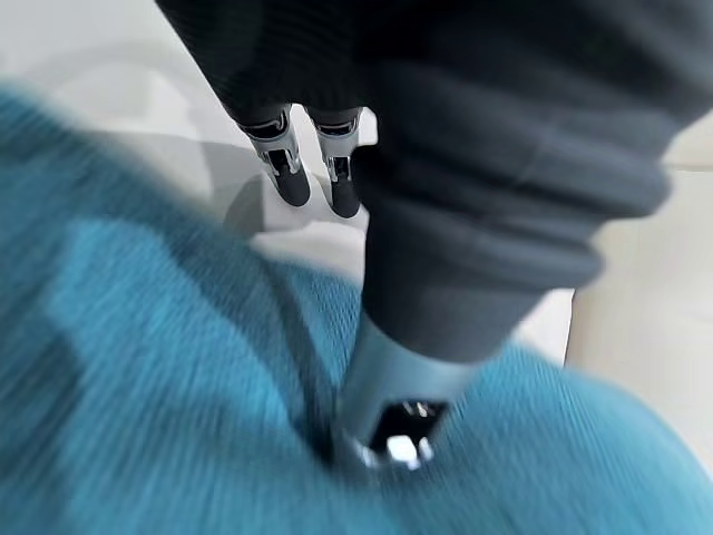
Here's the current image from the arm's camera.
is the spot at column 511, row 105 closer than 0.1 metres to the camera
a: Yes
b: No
a
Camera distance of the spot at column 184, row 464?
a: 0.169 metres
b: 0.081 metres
b
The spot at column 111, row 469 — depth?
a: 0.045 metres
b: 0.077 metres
b
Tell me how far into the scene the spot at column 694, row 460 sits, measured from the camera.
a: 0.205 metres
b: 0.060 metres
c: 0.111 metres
c
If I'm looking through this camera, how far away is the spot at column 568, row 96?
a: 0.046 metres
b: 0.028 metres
a
